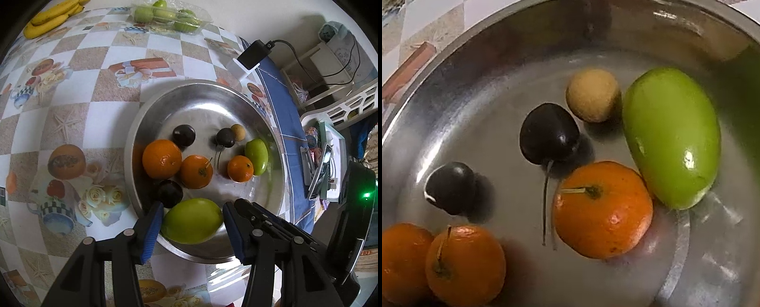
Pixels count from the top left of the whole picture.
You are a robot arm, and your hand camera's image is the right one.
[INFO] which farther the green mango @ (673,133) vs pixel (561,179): pixel (561,179)
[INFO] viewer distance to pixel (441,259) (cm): 13.5
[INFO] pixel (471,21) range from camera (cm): 24.9
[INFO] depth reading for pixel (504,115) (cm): 19.3
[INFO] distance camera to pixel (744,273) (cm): 11.9
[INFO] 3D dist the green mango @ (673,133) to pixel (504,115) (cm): 10.3
